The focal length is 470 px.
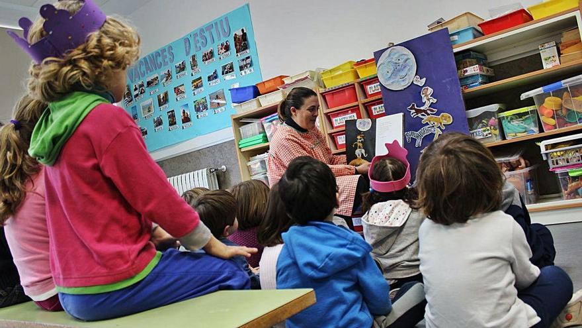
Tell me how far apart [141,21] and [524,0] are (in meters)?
4.25

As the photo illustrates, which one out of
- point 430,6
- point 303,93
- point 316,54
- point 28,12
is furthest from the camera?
point 28,12

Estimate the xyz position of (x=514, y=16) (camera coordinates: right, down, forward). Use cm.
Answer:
(137, -91, 291)

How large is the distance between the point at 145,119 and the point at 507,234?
537 cm

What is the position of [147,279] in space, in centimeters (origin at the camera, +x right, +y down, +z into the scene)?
(-32, 26, 105)

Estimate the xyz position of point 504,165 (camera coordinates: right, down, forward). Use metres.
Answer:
(1.36, 0.01, 3.02)

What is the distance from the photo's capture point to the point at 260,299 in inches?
37.1

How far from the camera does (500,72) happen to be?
3357 millimetres

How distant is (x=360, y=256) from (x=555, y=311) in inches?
23.2

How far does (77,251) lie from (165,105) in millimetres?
4835

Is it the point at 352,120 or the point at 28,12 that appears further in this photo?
the point at 28,12

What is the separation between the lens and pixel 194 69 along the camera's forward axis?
5289 millimetres

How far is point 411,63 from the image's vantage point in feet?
10.4

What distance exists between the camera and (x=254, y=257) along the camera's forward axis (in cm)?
188

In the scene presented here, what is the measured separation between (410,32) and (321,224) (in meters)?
2.85

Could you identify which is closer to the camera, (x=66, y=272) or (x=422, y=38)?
(x=66, y=272)

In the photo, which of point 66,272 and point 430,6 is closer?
point 66,272

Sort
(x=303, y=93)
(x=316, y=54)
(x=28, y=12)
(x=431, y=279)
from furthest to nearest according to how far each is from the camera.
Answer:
(x=28, y=12) > (x=316, y=54) > (x=303, y=93) > (x=431, y=279)

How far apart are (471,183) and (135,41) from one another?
0.91m

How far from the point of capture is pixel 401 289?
1.52m

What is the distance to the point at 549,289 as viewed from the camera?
1291 millimetres

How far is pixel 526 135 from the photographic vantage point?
295cm

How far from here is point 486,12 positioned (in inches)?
131
